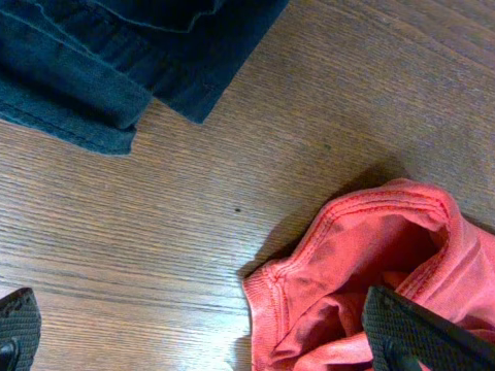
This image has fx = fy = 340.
Operator: Does pointing the jaws straight at the dark navy garment at pixel <57, 63> require an upward or a downward shift in the gripper camera image?
Robot: up
Operator: What's the remaining forward stroke to the dark navy garment at pixel <57, 63>? (Unit: centimeters)
Robot: 3.5
Operator: What about the wrinkled orange cloth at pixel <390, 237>, within 6.2 centimeters of the jaw tips? Answer yes or no.
Robot: No.
Operator: Is the dark navy garment at pixel <57, 63> located on the left relative to the gripper in this image? Answer yes or no.
Robot: Yes.
